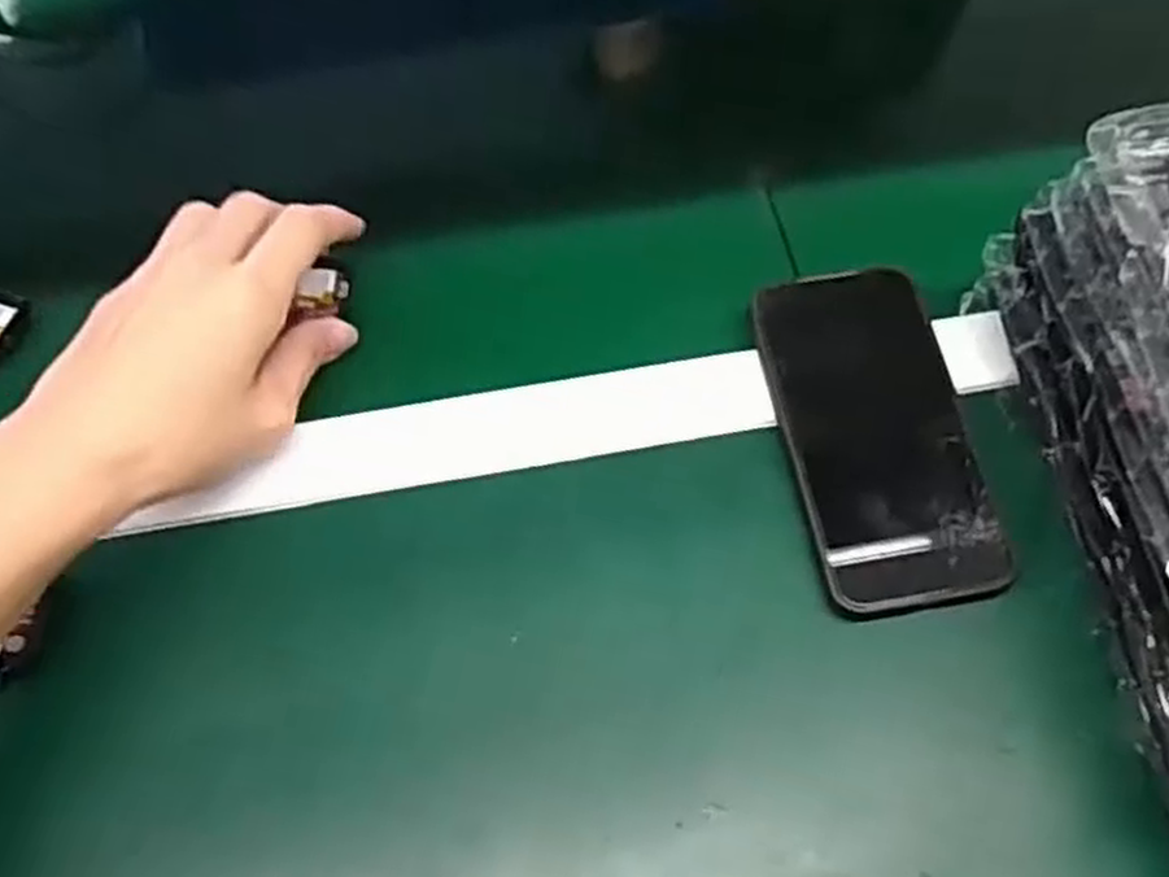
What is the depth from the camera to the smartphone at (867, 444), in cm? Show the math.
Edge pixels: (831, 275), (927, 610)
Physical size across the view ≈ 15.1 cm
Size in pixels = √((927 - 831)² + (610 - 275)²) = 348 px
Focal length ≈ 1010 px
Distance from the camera = focal length · physical size / size in pixels = 1010 · 15.1 / 348 = 43.8 cm
